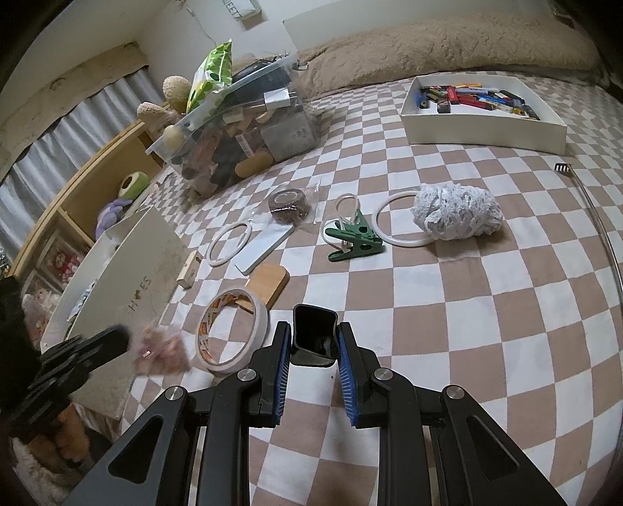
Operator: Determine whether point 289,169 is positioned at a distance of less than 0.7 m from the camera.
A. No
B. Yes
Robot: B
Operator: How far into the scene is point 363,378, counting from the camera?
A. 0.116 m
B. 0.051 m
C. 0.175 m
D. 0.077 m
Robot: D
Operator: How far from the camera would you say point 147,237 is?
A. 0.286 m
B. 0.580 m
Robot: A
